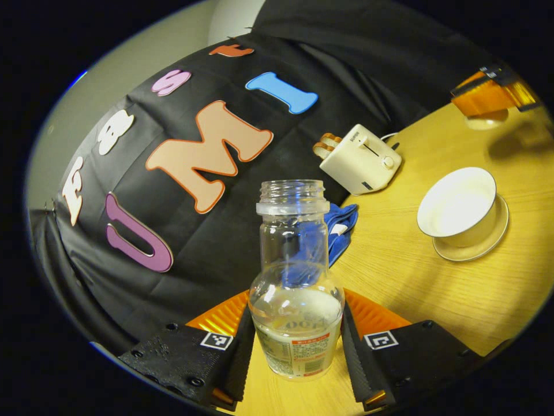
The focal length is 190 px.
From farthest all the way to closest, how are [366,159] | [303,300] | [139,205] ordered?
1. [139,205]
2. [366,159]
3. [303,300]

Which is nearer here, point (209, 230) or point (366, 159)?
point (366, 159)

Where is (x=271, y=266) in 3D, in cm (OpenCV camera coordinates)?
(-0.4, 3.6, 9.7)

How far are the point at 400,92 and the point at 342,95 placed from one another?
9.21 inches

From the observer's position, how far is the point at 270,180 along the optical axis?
1.814ft

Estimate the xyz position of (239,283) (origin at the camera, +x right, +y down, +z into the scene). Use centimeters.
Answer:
(-12.7, 27.8, 54.9)

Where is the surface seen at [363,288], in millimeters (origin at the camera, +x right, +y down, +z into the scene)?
(123, 134, 223)

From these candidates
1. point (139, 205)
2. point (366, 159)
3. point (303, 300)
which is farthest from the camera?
point (139, 205)

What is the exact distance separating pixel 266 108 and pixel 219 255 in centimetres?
56.9

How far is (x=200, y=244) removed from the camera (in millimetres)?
536

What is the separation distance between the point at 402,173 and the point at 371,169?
104 millimetres

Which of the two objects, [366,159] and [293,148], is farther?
[293,148]

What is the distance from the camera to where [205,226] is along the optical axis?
533 millimetres

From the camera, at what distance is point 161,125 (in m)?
0.515

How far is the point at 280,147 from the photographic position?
0.558 metres

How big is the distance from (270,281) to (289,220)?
0.041 metres

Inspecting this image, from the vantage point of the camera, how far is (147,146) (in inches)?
20.19

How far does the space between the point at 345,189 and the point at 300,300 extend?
565 mm

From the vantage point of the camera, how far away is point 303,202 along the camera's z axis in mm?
92

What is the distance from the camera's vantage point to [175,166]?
1.695 ft

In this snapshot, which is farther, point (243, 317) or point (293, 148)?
point (293, 148)

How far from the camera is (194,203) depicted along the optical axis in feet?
1.728

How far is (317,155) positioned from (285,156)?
0.352 ft
